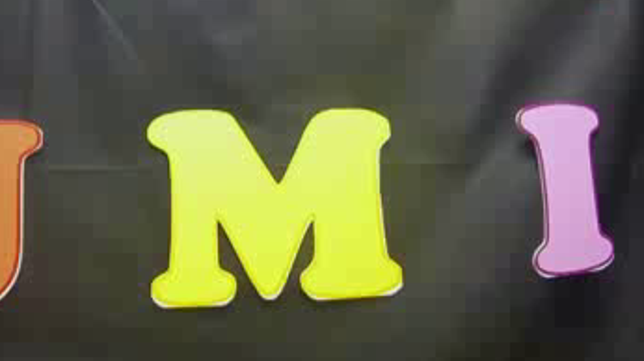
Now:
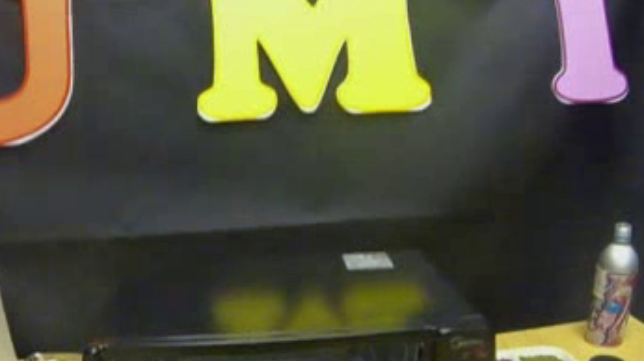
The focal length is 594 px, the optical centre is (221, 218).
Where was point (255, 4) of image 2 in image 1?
[218, 181]
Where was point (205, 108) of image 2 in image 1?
[160, 294]
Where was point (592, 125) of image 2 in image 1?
[575, 297]
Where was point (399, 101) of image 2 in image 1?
[367, 286]
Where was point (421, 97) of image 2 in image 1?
[391, 281]
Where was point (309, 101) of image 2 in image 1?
[271, 288]
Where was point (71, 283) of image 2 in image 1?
out of view
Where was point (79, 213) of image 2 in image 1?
out of view
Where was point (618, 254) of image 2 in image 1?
out of view
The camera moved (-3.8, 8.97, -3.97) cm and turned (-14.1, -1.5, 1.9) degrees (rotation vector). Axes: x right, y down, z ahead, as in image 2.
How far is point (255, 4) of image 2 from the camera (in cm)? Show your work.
In image 1: (218, 181)
Lens distortion: too large to triangulate
Estimated depth ≈ 79.2 cm
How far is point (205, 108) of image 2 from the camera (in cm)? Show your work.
In image 1: (160, 294)
Lens distortion: too large to triangulate
Estimated depth ≈ 81.4 cm
